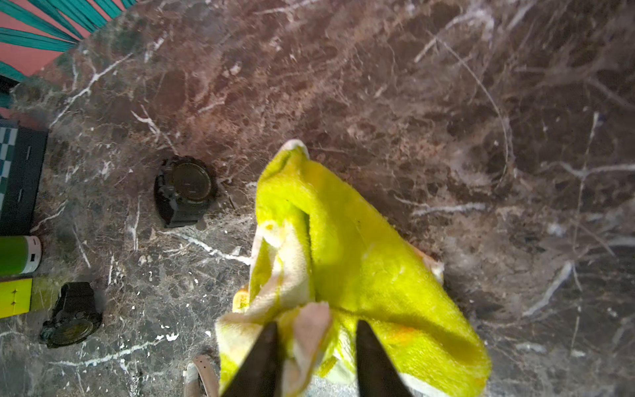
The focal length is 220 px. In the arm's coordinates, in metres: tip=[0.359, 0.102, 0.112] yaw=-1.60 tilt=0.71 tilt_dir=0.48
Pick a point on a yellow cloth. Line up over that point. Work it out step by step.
Yellow cloth: at (329, 254)
Where the gripper would land: (317, 329)
Offset right in the picture ≈ -0.009 m, ignoring height (the point only appears right of the landing spot because of the viewpoint)
Offset up in the picture ≈ 0.028 m
Picture right, in the arm's axes = (cos(yaw), sin(yaw)) = (cos(-1.60), sin(-1.60)) = (-0.029, -1.000)
Picture up, in the arm's axes = (-sin(yaw), cos(yaw)) = (1.000, -0.029)
Move = offset right * picture right + offset up * picture up = -0.009 * (-0.029, -1.000) + 0.028 * (1.000, -0.029) = (0.028, 0.008) m
Goal = tip + move = (0.359, 0.102) + (0.028, 0.008) = (0.387, 0.110) m
Distance to move = sqrt(0.028^2 + 0.008^2) = 0.029 m
Lined up already (within 0.02 m)? 0.029 >= 0.02, so no
